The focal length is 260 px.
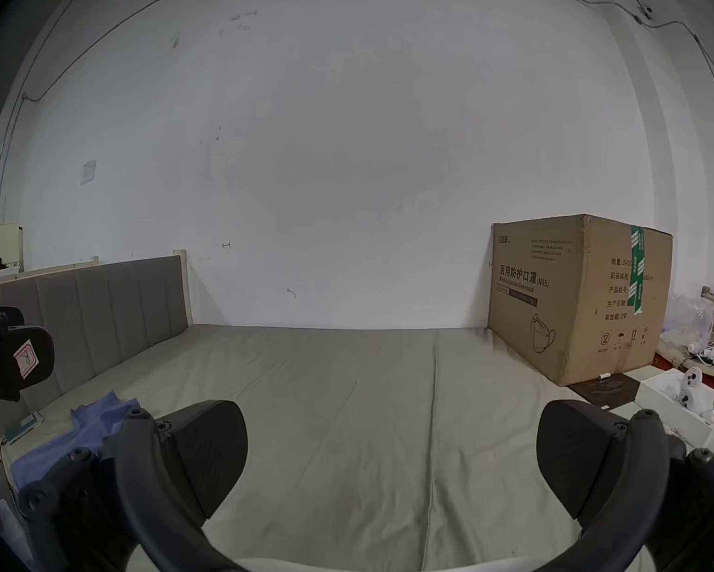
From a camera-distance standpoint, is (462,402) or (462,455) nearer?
(462,455)

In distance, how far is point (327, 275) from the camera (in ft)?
3.841

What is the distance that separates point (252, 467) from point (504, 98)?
1645 mm

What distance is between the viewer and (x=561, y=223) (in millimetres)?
595

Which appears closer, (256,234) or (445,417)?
(445,417)

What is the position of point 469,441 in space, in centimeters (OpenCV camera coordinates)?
(21.7, 31.5, 43.7)

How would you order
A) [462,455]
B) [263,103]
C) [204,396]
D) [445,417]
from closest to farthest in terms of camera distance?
[462,455], [445,417], [204,396], [263,103]

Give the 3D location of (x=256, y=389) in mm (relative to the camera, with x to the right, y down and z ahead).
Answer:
(-281, 282, 662)

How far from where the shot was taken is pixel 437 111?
3.275 feet

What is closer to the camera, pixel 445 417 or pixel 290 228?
pixel 445 417

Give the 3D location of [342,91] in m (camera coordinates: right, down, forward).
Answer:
(-0.095, -0.901, 1.016)

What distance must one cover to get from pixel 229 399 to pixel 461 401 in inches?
23.21

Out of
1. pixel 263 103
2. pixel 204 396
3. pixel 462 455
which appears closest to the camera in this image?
pixel 462 455

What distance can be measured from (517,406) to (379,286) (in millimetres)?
767

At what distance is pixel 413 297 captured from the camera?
1.164 meters

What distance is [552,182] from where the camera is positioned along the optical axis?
1001mm

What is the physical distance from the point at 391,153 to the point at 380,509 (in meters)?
1.194

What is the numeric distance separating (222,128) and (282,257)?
751 millimetres

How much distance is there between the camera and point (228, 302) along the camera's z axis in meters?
1.221

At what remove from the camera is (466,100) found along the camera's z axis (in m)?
0.968

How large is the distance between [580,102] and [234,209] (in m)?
1.961

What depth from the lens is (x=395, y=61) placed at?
96.2cm

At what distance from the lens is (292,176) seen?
110.5 centimetres
